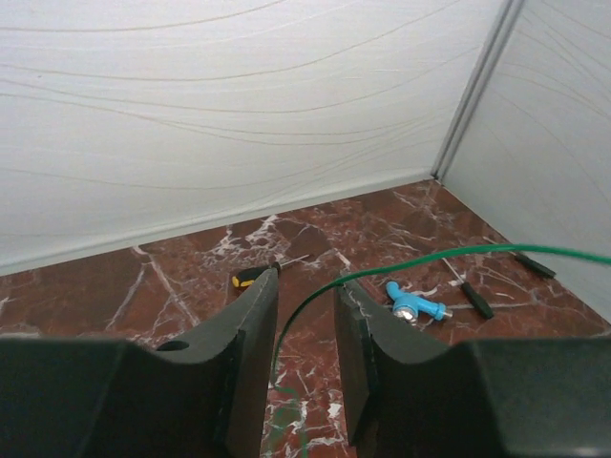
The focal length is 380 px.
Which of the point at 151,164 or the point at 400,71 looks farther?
the point at 400,71

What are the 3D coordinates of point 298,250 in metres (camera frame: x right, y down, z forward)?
(-0.015, 0.036, 0.669)

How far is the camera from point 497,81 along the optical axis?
792 mm

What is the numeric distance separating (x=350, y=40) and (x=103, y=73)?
0.370 metres

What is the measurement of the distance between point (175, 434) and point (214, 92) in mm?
561

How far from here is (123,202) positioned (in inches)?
23.45

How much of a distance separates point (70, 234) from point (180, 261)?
0.176 meters

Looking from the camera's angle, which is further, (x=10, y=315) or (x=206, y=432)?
(x=10, y=315)

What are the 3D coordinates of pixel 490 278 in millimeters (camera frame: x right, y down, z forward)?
(340, 89, 687)

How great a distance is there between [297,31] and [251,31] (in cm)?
7.2

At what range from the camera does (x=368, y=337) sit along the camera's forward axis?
7.7 centimetres

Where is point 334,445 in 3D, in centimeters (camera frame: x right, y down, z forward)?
(3.3, 25.3, 43.7)

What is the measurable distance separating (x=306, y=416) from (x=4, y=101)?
0.521 metres

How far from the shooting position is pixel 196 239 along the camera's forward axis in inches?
25.75

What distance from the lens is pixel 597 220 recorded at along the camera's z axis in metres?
0.686

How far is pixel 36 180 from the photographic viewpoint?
50.9 centimetres

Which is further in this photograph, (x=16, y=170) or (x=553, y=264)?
(x=553, y=264)

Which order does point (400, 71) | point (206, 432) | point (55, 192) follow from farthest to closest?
point (400, 71) → point (55, 192) → point (206, 432)

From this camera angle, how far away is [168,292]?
56.2 centimetres

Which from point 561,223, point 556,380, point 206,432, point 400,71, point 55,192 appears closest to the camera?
point 556,380

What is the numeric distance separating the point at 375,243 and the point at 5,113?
58.5 centimetres

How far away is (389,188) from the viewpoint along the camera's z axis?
0.860m

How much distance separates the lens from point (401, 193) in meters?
0.854
